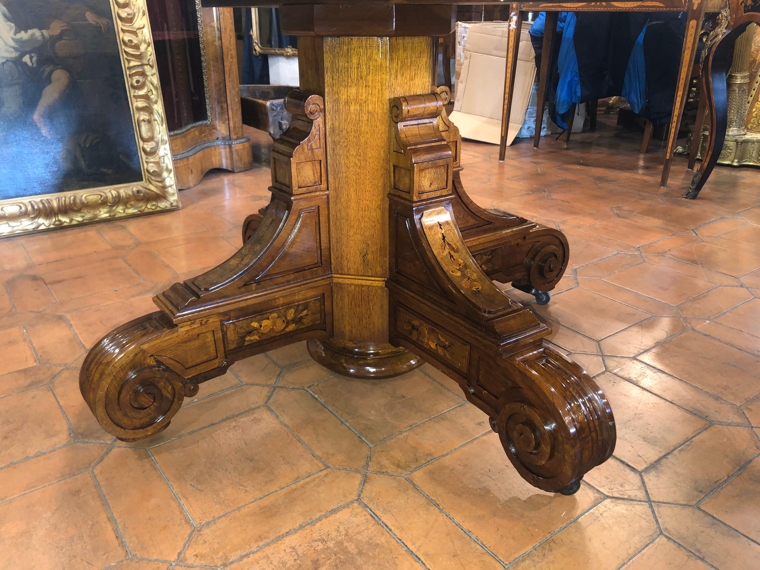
- What's the distance to the central pedestal column from the camera position?
- Approximately 155 centimetres.
- depth of the terracotta hexagonal floor tile at (497, 498)
- Approximately 140 centimetres.
- Not the length, the width: how wide is the cardboard box?
- Approximately 31 centimetres.
- When you look at this picture and think about how far things are from the camera, which would you say is nearer, the carved wooden scroll foot at (482, 318) or the cardboard box?
- The carved wooden scroll foot.
- Measure the carved wooden scroll foot at (482, 318) for me, longest side.
- Approximately 67 centimetres.
- Work out how long the cardboard box is.
- Approximately 50 centimetres.
